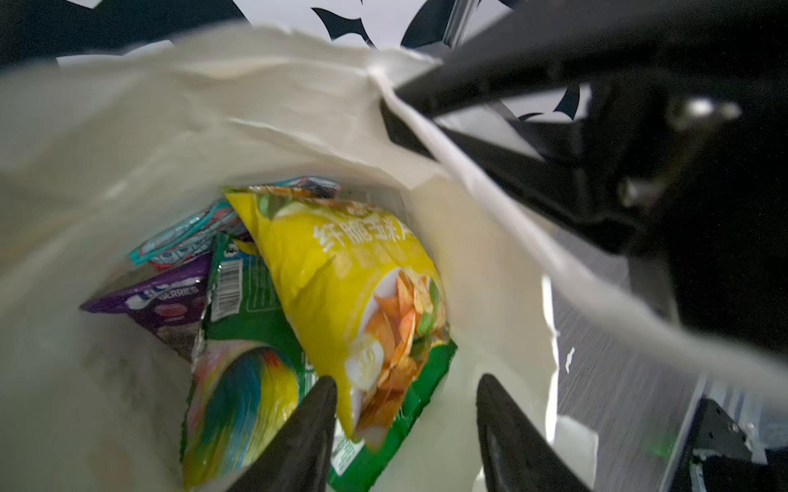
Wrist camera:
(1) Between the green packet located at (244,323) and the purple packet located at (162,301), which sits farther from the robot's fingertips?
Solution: The purple packet
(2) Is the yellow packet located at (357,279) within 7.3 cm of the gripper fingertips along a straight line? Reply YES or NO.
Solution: YES
